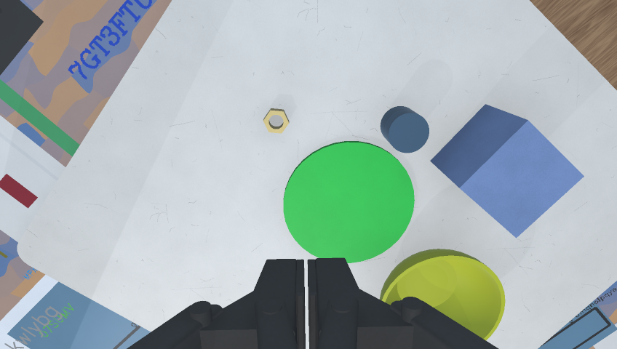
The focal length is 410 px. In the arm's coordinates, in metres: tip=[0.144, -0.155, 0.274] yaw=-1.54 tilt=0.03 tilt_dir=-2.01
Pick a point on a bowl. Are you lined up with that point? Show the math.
Bowl: pixel (450, 288)
Where the gripper would land: (295, 127)
Offset right in the image ~ 0.130 m
Offset up in the image ~ -0.142 m
Image right, in the arm's axes = (cos(yaw), sin(yaw)) = (cos(-1.54), sin(-1.54)) = (0.031, -1.000)
Image up, in the arm's axes = (-sin(yaw), cos(yaw)) = (1.000, 0.031)
Move = offset right * image right + offset up * image up = 0.130 * (0.031, -1.000) + (-0.142) * (1.000, 0.031) = (-0.138, -0.134) m
New position = tip + move = (0.144, -0.155) + (-0.138, -0.134) = (0.006, -0.289) m
Distance to move = sqrt((-0.138)**2 + (-0.134)**2) = 0.192 m
Lined up (within 0.02 m)? 0.192 >= 0.02, so no
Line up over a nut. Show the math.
Nut: pixel (272, 127)
Where the gripper would land: (295, 127)
Offset right in the image ~ -0.017 m
Offset up in the image ~ 0.002 m
Image right, in the arm's axes = (cos(yaw), sin(yaw)) = (cos(-1.54), sin(-1.54)) = (0.031, -1.000)
Image up, in the arm's axes = (-sin(yaw), cos(yaw)) = (1.000, 0.031)
Move = offset right * image right + offset up * image up = -0.017 * (0.031, -1.000) + 0.002 * (1.000, 0.031) = (0.001, 0.017) m
New position = tip + move = (0.144, -0.155) + (0.001, 0.017) = (0.145, -0.138) m
Distance to move = sqrt(0.001**2 + 0.017**2) = 0.017 m
Lined up before moving (within 0.02 m)? 0.017 < 0.02, so yes
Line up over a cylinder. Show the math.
Cylinder: pixel (404, 129)
Where the gripper would land: (295, 127)
Offset right in the image ~ 0.074 m
Offset up in the image ~ 0.003 m
Image right, in the arm's axes = (cos(yaw), sin(yaw)) = (cos(-1.54), sin(-1.54)) = (0.031, -1.000)
Image up, in the arm's axes = (-sin(yaw), cos(yaw)) = (1.000, 0.031)
Move = offset right * image right + offset up * image up = 0.074 * (0.031, -1.000) + 0.003 * (1.000, 0.031) = (0.005, -0.074) m
New position = tip + move = (0.144, -0.155) + (0.005, -0.074) = (0.149, -0.229) m
Distance to move = sqrt(0.005**2 + (-0.074)**2) = 0.074 m
Lined up before moving (within 0.02 m)? 0.074 >= 0.02, so no
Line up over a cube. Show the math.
Cube: pixel (506, 168)
Where the gripper would land: (295, 127)
Offset right in the image ~ 0.132 m
Offset up in the image ~ -0.016 m
Image right, in the arm's axes = (cos(yaw), sin(yaw)) = (cos(-1.54), sin(-1.54)) = (0.031, -1.000)
Image up, in the arm's axes = (-sin(yaw), cos(yaw)) = (1.000, 0.031)
Move = offset right * image right + offset up * image up = 0.132 * (0.031, -1.000) + (-0.016) * (1.000, 0.031) = (-0.012, -0.132) m
New position = tip + move = (0.144, -0.155) + (-0.012, -0.132) = (0.132, -0.287) m
Distance to move = sqrt((-0.012)**2 + (-0.132)**2) = 0.133 m
Lined up before moving (within 0.02 m)? 0.133 >= 0.02, so no
